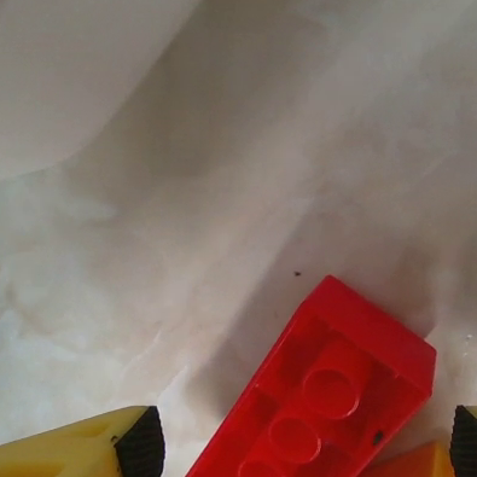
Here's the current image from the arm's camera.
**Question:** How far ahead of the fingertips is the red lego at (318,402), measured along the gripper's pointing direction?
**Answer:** 10 mm

